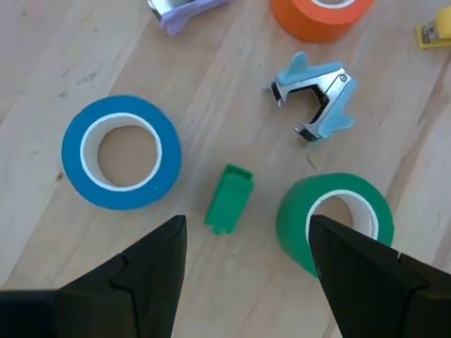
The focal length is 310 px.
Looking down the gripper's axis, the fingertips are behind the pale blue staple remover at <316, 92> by 9.5 centimetres.
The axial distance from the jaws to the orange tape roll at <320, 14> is 10.2 centimetres.
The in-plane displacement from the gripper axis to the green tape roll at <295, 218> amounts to 3.3 centimetres right and 2.7 centimetres down.
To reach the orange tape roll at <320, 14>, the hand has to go right.
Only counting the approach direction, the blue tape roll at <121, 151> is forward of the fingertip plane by 8.2 centimetres.
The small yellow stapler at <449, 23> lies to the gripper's right.
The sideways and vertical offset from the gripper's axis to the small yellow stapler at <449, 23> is 13.5 centimetres right and 7.9 centimetres up.
